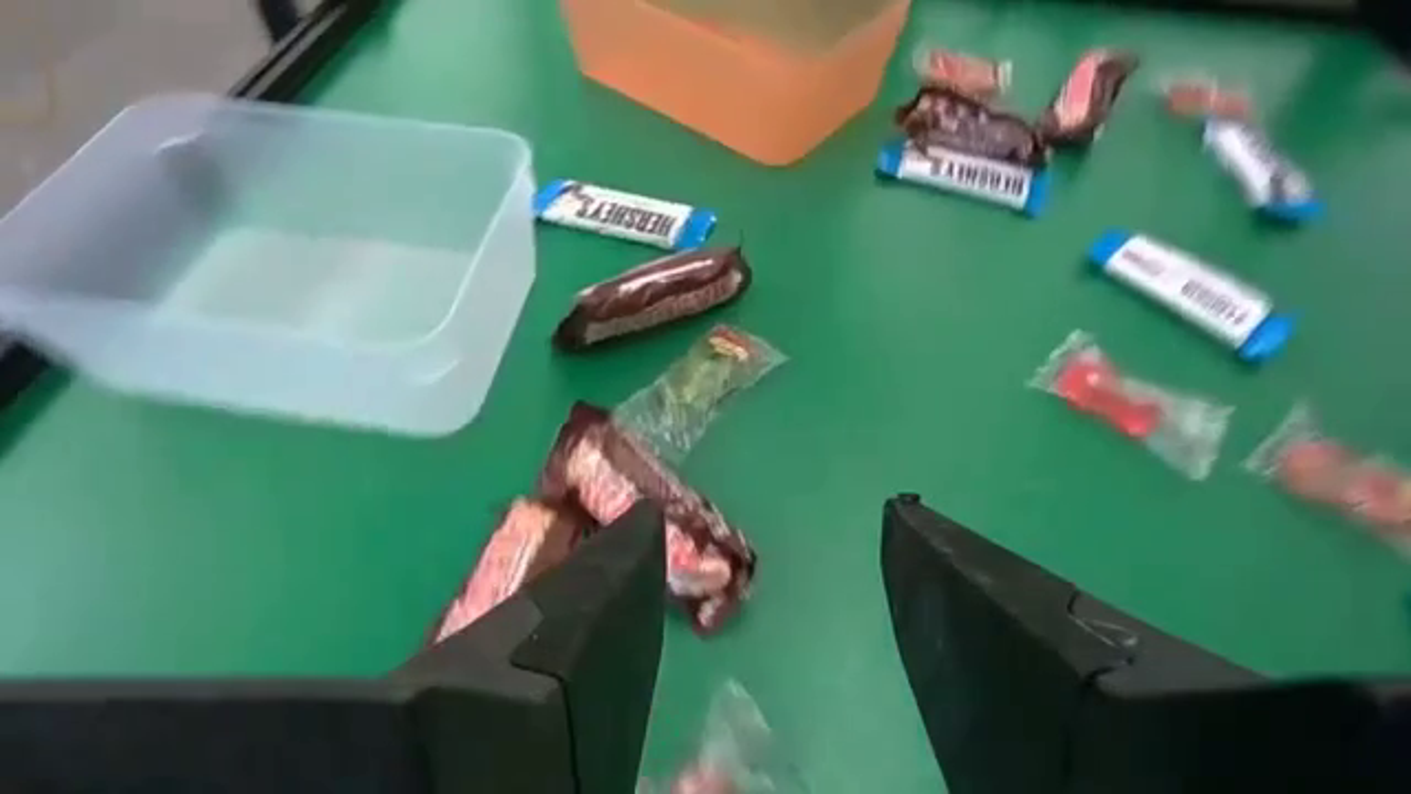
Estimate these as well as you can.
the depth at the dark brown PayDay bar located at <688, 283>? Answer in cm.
31.3

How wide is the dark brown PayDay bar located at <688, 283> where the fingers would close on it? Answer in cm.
2.7

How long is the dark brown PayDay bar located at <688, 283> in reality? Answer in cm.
8.9

